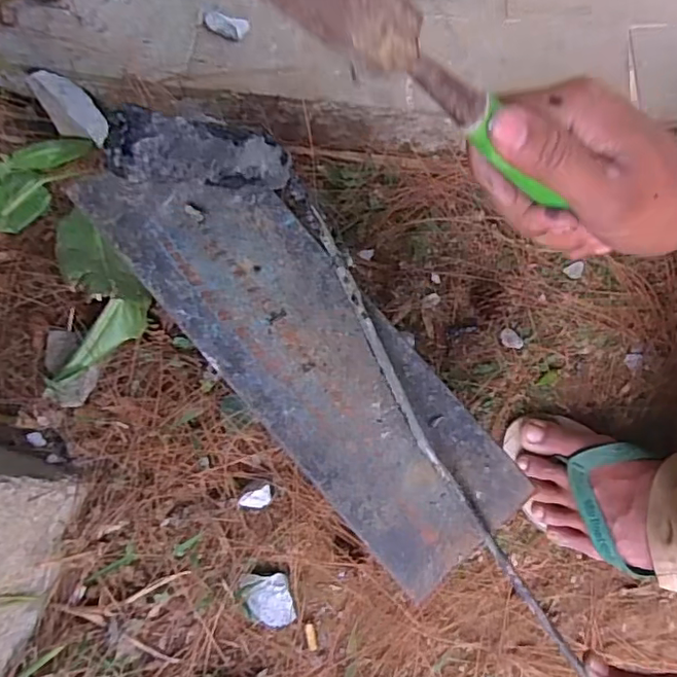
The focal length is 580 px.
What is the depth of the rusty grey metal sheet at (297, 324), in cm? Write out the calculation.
Edge pixels: (119, 111), (475, 552)
Physical span ~ 31.4 cm
Span in the image = sqrt((475 - 119)**2 + (552 - 111)**2) = 567 px
Depth = focal length * physical span / span in the image = 580 * 31.4 / 567 = 32.1 cm
